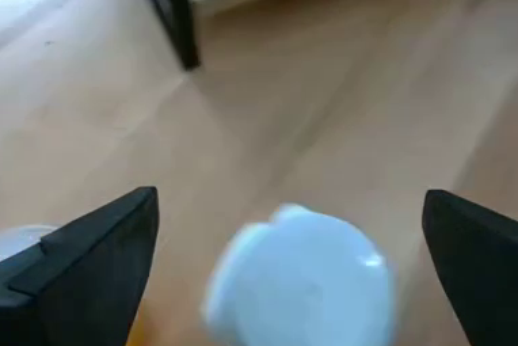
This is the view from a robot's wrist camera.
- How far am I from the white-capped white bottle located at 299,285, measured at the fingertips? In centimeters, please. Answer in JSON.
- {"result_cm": 1.8}
